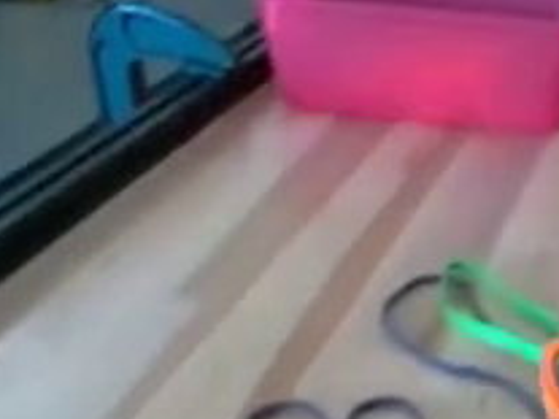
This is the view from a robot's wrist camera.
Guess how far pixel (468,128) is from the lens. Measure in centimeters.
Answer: 50.0
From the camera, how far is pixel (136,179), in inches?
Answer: 18.3
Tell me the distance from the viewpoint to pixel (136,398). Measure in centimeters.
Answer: 31.8
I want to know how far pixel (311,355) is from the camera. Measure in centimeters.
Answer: 33.0
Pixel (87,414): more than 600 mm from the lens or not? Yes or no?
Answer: no
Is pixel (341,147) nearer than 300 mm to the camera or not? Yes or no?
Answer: no
